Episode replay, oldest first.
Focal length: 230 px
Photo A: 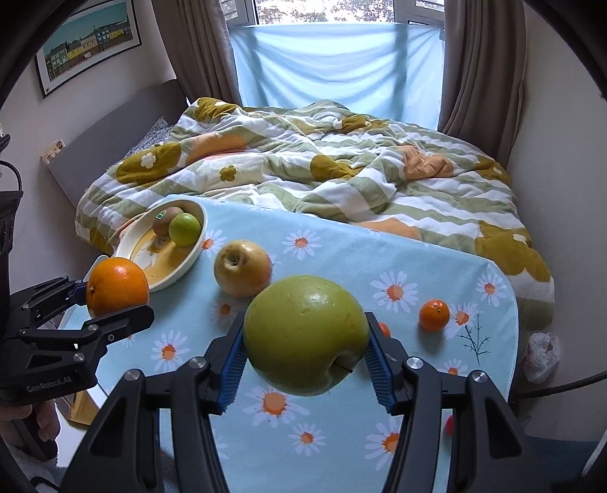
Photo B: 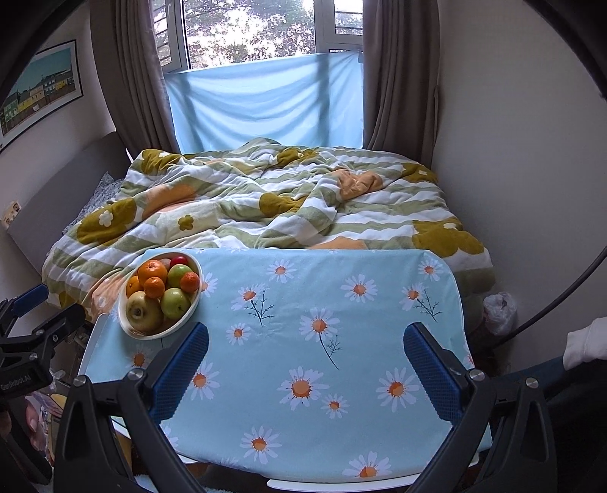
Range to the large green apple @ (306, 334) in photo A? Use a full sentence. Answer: The large green apple @ (306, 334) in photo A lies at roughly 3.1 in from the camera.
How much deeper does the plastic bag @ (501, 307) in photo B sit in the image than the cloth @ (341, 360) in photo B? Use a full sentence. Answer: Subtracting the depth of the cloth @ (341, 360) in photo B from that of the plastic bag @ (501, 307) in photo B gives 10.8 in.
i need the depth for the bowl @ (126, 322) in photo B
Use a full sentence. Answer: From the lens, the bowl @ (126, 322) in photo B is about 12.9 in away.
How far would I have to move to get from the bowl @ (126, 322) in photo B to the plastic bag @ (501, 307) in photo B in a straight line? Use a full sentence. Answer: The straight-line distance between the bowl @ (126, 322) in photo B and the plastic bag @ (501, 307) in photo B is 41.7 in.
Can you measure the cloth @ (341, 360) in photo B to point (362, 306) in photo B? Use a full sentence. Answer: Point (362, 306) in photo B lies at a distance from the cloth @ (341, 360) in photo B of about 3.9 in.
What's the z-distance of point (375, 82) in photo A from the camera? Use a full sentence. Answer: Point (375, 82) in photo A has a depth from the camera of 40.7 in.
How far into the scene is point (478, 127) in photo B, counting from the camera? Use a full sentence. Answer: The camera sees point (478, 127) in photo B at a depth of 26.1 in.
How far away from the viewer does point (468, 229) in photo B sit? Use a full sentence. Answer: The z-distance from the camera to point (468, 229) in photo B is 34.5 in.
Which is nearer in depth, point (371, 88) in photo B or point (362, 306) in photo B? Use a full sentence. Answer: When point (371, 88) in photo B and point (362, 306) in photo B are compared by distance to the camera, the closer is point (362, 306) in photo B.
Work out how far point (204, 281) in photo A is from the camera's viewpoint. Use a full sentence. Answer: Point (204, 281) in photo A sits 12.2 in from the camera.
